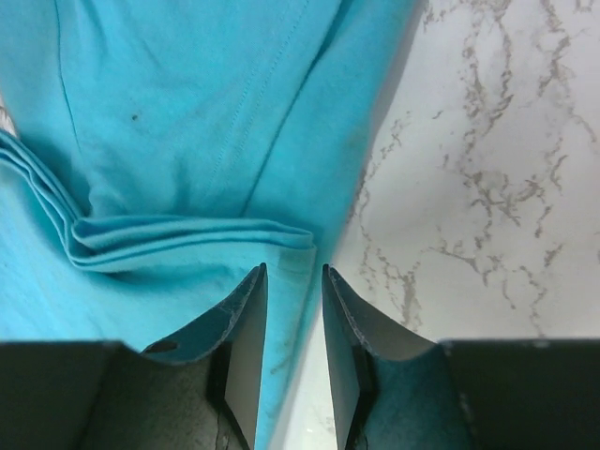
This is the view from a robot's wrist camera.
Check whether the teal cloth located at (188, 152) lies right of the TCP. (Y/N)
N

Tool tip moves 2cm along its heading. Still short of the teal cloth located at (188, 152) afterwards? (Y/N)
Y

